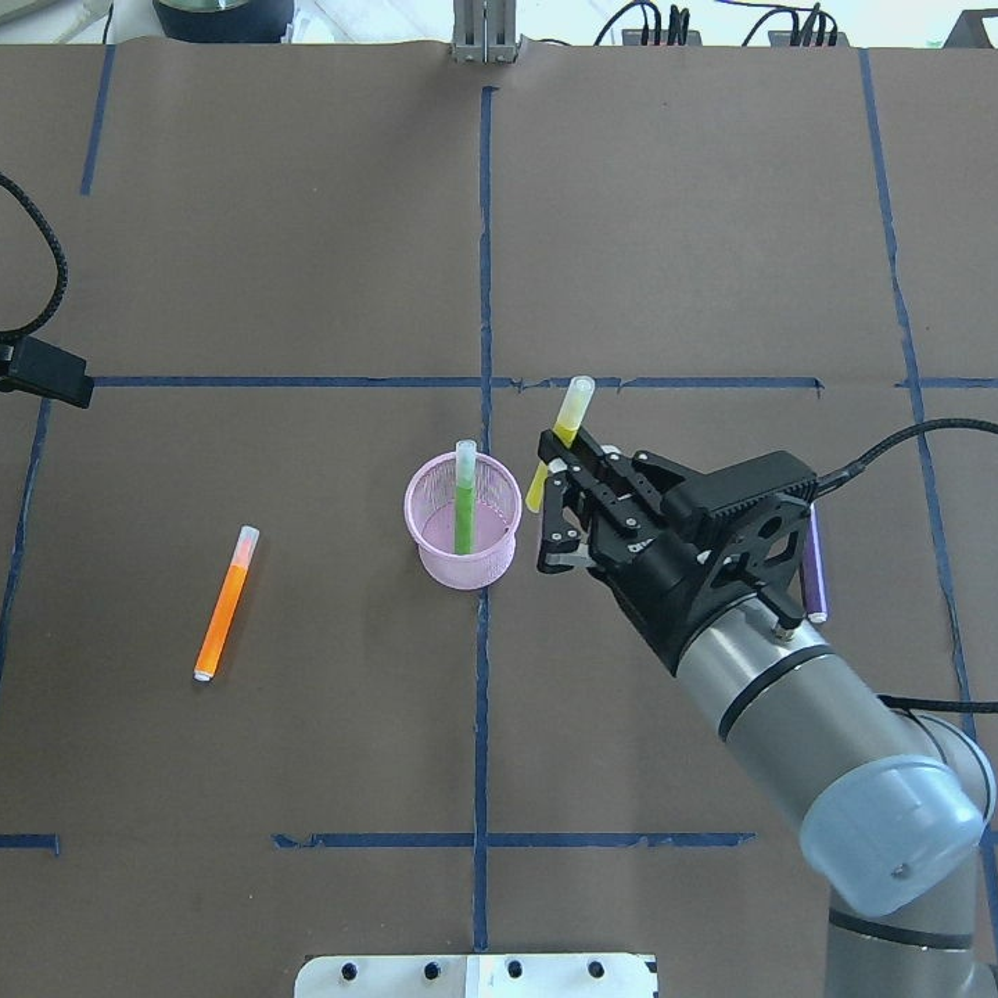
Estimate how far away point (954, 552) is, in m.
0.85
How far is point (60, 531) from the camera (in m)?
0.84
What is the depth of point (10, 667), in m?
0.80
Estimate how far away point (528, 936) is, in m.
0.73
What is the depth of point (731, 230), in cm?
96.3
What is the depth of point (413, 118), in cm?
100.7
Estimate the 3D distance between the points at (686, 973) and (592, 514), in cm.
37.7
